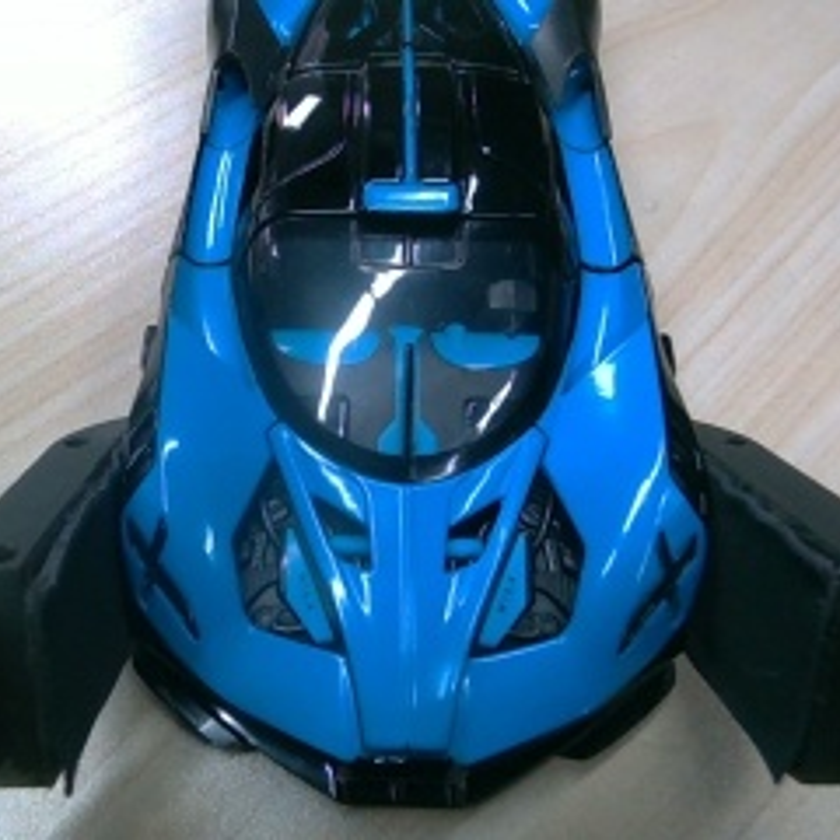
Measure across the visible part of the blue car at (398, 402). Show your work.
True span: about 5.7 cm
Opposite edges: (138, 402), (677, 402)
Span in pixels = 677 - 138 = 539 px
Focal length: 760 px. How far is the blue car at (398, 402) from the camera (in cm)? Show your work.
Distance from the camera = focal length * true span / span in pixels = 760 * 5.7 / 539 = 8.0 cm
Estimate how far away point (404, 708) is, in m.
0.07
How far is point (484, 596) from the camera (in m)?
0.07
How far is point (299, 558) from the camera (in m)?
0.07
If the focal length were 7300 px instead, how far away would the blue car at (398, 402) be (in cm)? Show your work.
Distance from the camera = focal length * true span / span in pixels = 7300 * 5.7 / 539 = 77.2 cm
